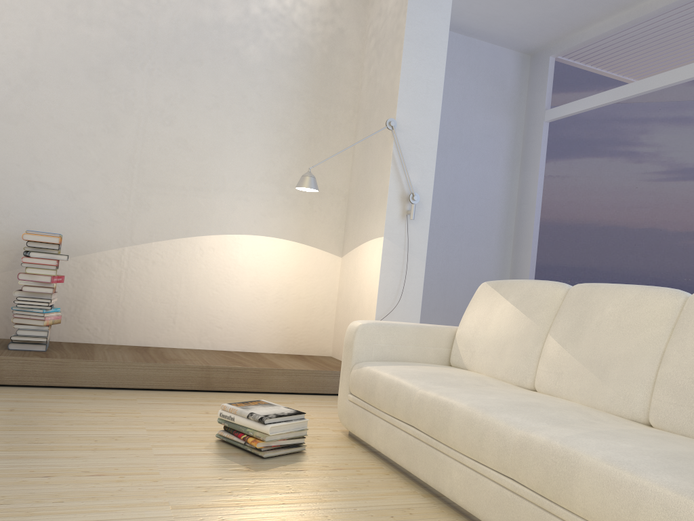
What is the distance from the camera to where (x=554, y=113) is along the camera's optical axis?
6.47m

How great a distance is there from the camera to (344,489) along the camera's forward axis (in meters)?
2.19

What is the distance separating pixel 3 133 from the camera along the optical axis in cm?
383

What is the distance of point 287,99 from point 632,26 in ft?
11.8

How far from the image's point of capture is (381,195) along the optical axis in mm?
4198

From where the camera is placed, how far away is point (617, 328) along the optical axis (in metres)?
2.27

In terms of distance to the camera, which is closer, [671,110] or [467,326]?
[467,326]

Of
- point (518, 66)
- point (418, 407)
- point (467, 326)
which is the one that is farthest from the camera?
point (518, 66)

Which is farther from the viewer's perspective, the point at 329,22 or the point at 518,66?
the point at 518,66

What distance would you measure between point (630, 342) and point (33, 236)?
10.4 feet

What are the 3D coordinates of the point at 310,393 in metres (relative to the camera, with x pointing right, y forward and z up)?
(-0.24, 3.90, -0.86)

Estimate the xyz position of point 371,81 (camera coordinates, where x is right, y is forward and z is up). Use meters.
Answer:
(0.19, 4.59, 1.36)

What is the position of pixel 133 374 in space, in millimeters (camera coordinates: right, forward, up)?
(-1237, 3478, -661)

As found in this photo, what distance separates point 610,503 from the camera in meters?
1.46

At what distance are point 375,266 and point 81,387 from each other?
6.51 ft

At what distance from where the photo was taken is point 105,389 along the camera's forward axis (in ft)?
11.2

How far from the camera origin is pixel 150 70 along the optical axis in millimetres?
4182

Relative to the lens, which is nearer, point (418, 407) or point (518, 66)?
point (418, 407)

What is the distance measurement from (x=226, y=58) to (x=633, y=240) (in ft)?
23.7

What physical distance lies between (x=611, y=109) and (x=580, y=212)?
1685 mm

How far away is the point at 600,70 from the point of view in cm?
691

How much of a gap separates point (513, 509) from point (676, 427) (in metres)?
0.61

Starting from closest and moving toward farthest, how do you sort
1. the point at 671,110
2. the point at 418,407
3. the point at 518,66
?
the point at 418,407 < the point at 518,66 < the point at 671,110
